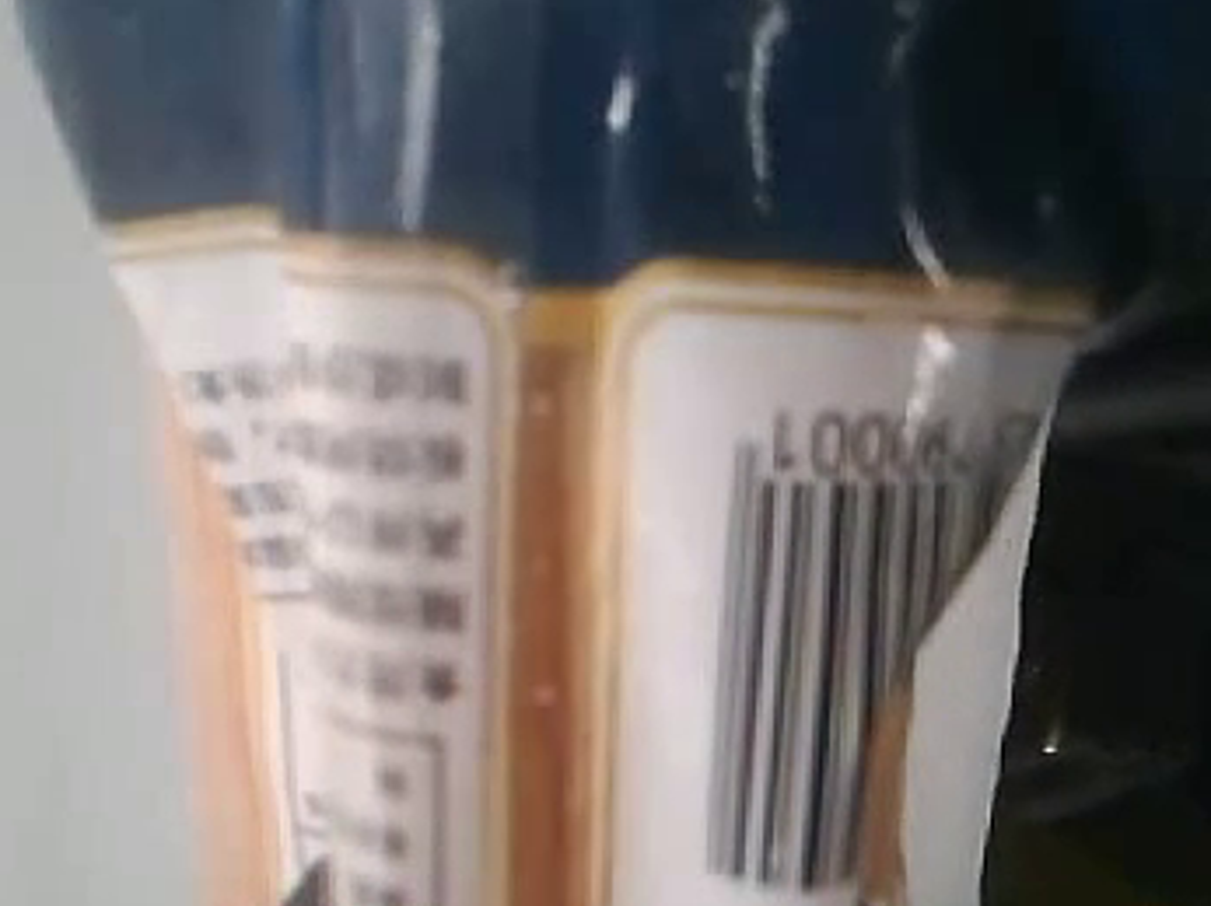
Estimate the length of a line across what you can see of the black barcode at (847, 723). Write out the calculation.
True size ≈ 1.9 cm
Endpoints: (836, 880), (865, 482)
Size in the image = sqrt((865 - 836)^2 + (880 - 482)^2) = 399 px
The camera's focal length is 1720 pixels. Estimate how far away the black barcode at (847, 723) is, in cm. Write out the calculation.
Depth = focal length * true size / size in the image = 1720 * 1.9 / 399 = 8.2 cm
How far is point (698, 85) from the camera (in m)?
0.069
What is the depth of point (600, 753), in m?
0.077
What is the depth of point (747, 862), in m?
0.078
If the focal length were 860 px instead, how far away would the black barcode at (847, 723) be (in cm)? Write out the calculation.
Depth = focal length * true size / size in the image = 860 * 1.9 / 399 = 4.1 cm
